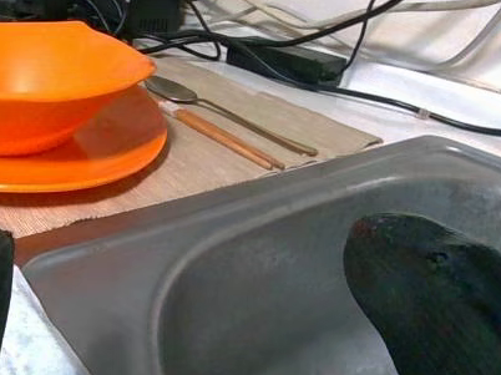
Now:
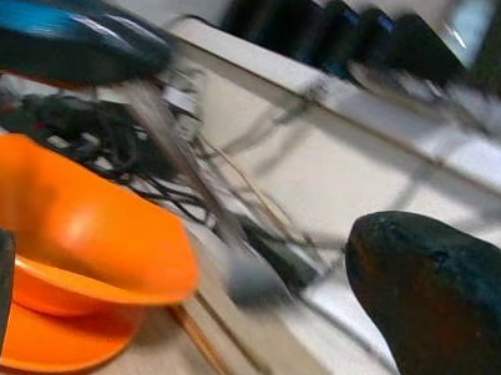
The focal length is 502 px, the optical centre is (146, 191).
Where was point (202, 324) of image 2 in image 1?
[232, 131]
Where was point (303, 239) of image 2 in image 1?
[318, 31]
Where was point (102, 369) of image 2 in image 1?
[139, 184]
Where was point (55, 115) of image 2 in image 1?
[28, 4]
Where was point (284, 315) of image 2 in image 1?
[318, 107]
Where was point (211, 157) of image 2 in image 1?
out of view
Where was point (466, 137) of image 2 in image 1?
out of view
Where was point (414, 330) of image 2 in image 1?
on the gripper
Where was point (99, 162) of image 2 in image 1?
hidden
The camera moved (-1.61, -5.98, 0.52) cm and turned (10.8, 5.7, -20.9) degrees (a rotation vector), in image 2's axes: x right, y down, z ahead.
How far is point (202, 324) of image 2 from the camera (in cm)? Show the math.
Same point in image 1: (232, 131)
Lens distortion: small
With the camera's turn undone = (232, 131) rotated by (-10.8, -5.7, 20.9) degrees = (181, 249)
Parallax in y = 249 − 324 = -75 px
Pixels from centre = 249 − 191 = 58 px
Depth = (focal length × move down − pixels from centre × move ahead) / parallax = (502 × (-5.98) − 58 × 0.52) / (-75) = (-3001.96 − 30.16) / (-75) = -3032.12 / (-75) = 40.4 cm
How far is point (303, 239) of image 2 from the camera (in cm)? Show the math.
Same point in image 1: (318, 31)
Lens distortion: small
With the camera's turn undone = (318, 31) rotated by (-10.8, -5.7, 20.9) degrees = (287, 190)
Parallax in y = 190 − 239 = -49 px
Pixels from centre = 190 − 191 = -1 px
Depth = (focal length × move down − pixels from centre × move ahead) / parallax = (502 × (-5.98) − (-1) × 0.52) / (-49) = (-3001.96 − (-0.52)) / (-49) = -3001.44 / (-49) = 61.3 cm
